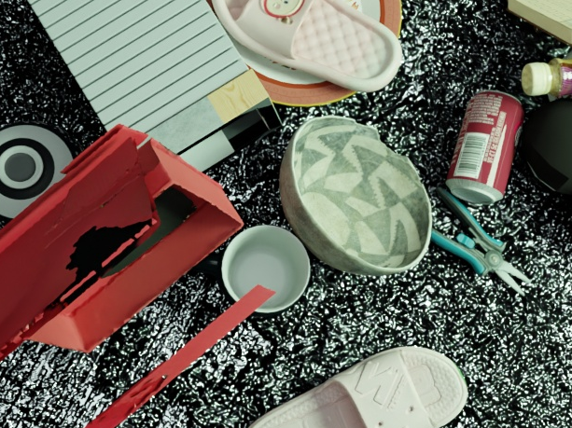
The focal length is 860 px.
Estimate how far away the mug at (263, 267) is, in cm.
85.1
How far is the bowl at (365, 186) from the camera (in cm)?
87.3
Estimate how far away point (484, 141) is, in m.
0.900
